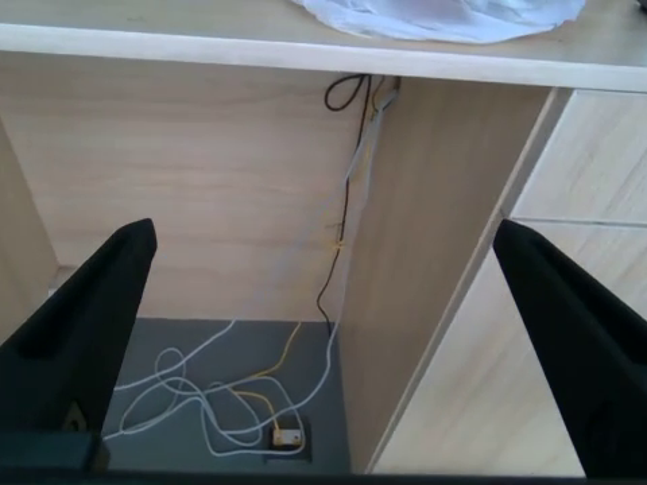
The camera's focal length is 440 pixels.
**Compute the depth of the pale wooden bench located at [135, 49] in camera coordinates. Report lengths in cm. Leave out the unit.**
30.5

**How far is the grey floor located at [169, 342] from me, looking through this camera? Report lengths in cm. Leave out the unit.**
120.7

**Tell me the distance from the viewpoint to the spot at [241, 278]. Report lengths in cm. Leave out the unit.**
117.7

